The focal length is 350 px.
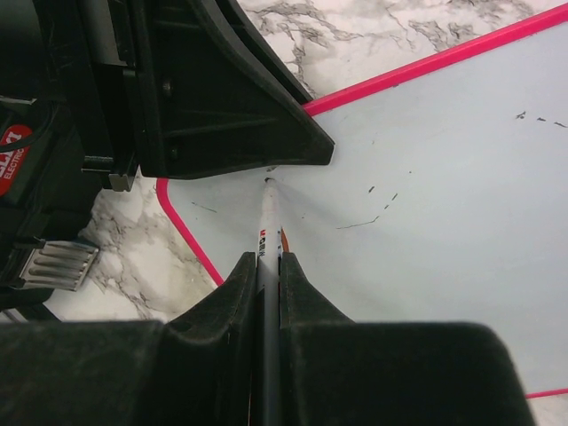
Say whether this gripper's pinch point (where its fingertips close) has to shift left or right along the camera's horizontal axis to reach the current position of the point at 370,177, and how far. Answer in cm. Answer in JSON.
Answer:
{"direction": "right", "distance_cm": 4.9}

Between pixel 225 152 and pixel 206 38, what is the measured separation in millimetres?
51

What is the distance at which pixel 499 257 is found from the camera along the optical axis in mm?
204

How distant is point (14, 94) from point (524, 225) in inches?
9.63

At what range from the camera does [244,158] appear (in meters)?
0.160

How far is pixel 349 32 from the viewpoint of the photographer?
1.316 ft

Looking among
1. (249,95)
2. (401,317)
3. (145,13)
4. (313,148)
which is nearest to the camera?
(145,13)

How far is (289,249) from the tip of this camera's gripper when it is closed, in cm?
5.9

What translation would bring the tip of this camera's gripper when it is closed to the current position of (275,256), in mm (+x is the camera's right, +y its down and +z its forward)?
(2, -4, -16)

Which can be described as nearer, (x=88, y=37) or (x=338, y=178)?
(x=88, y=37)

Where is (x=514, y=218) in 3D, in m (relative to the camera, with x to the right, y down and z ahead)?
(0.124, 0.002, 0.188)

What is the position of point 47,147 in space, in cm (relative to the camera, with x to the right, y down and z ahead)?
(-24.9, -7.0, 36.0)

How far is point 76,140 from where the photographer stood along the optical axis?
37.8 centimetres

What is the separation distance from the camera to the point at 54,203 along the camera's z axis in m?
0.397

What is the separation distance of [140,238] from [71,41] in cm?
38.1

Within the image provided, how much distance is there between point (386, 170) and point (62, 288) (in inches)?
17.53

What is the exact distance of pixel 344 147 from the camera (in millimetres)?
170

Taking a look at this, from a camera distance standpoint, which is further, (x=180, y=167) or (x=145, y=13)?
(x=180, y=167)

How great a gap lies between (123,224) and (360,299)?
35.3 centimetres

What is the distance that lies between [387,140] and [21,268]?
0.424 m

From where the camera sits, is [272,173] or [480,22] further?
[480,22]

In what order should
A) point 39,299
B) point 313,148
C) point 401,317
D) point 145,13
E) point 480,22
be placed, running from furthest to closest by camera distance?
point 39,299 → point 480,22 → point 401,317 → point 313,148 → point 145,13

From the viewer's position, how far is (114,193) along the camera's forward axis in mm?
470

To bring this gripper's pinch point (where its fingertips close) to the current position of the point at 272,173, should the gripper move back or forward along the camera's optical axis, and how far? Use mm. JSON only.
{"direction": "forward", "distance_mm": 31}

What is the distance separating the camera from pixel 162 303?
0.427 metres

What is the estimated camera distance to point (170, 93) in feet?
0.419

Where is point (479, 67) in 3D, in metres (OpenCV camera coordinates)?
(0.082, -0.063, 0.146)
